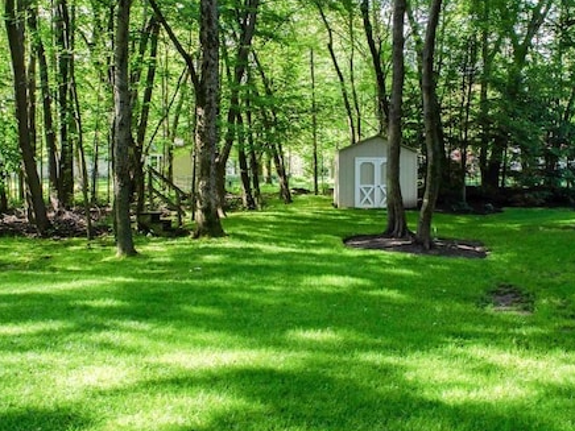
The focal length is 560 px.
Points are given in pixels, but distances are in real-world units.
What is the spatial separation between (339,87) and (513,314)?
2039 cm

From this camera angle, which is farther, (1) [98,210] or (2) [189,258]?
(1) [98,210]

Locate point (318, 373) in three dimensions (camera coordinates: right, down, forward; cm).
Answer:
(22, 109, 391)

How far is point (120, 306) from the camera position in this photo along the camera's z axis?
567 centimetres

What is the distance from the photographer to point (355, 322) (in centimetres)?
520

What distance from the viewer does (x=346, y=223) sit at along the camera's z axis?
564 inches

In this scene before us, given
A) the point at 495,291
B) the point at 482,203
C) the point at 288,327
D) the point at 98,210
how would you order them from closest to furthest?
the point at 288,327 → the point at 495,291 → the point at 98,210 → the point at 482,203

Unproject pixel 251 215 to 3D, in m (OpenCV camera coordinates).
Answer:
(-1.05, -0.01, 16.42)

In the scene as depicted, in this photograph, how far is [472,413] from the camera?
332cm

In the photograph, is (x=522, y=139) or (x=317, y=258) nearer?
(x=317, y=258)

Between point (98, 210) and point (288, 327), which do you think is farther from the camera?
point (98, 210)

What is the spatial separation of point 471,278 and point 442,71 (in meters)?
13.7

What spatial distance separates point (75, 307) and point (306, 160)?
27.5m

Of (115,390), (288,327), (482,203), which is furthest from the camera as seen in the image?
(482,203)

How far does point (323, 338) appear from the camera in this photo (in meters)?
4.71

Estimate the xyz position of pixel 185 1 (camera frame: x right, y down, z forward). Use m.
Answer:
(-1.73, -3.63, 9.49)

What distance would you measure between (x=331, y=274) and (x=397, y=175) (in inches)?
170

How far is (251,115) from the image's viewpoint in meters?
21.3

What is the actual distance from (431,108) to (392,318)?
520cm

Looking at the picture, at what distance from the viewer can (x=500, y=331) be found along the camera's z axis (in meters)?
4.97

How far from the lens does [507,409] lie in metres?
3.37

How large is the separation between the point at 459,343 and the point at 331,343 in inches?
41.8

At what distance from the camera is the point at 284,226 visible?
44.2ft
